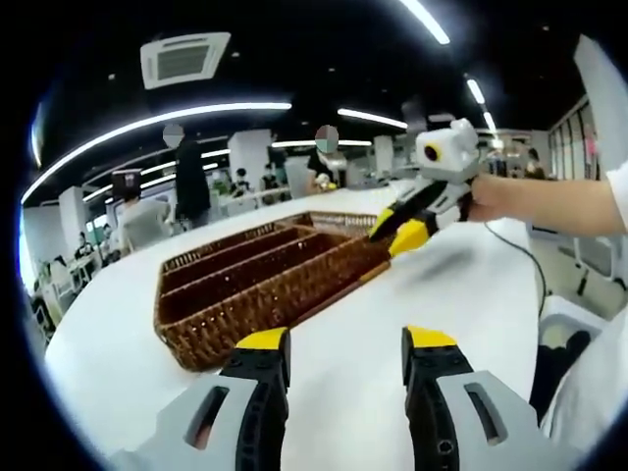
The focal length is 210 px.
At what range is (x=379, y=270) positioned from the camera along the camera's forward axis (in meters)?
0.261

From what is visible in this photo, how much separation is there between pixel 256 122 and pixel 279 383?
4708 mm

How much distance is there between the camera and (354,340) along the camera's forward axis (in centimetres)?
15.7

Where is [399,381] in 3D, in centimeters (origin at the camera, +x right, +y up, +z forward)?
(4.1, -9.1, 11.0)

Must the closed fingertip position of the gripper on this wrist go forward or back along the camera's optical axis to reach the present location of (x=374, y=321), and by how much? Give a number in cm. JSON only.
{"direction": "forward", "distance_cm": 5.4}

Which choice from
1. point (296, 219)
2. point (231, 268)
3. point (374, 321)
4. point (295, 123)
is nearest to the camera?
point (374, 321)

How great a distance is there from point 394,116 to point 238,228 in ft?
14.355

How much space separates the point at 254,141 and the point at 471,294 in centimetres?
466.2

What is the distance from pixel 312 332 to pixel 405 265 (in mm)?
159

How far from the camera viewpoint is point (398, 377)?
0.113 m

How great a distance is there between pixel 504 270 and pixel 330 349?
0.238m

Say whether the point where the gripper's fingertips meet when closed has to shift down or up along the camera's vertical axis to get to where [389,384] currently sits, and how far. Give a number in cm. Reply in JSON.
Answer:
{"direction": "down", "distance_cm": 4.2}

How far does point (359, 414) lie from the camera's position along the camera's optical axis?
91 millimetres

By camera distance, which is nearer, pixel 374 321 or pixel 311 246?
pixel 374 321

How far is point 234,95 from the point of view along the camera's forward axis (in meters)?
2.318

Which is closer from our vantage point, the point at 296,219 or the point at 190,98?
the point at 296,219

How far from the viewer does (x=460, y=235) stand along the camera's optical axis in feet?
1.124

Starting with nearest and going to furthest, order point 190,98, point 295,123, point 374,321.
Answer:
1. point 374,321
2. point 190,98
3. point 295,123

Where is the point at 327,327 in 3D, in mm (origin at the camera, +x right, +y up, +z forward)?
(-9, -77, 178)

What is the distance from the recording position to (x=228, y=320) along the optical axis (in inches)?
5.82

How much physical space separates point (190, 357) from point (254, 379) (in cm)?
11.6

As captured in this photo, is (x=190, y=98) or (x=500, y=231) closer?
(x=500, y=231)

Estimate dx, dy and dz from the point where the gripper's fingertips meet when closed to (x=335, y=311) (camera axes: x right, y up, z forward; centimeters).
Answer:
(0.1, -1.9, 7.7)

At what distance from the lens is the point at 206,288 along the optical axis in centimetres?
20.5

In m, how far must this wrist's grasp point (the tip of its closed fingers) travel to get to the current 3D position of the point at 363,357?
0.043

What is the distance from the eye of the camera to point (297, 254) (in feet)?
0.955

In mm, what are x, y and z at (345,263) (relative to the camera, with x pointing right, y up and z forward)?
(11, -24, 239)
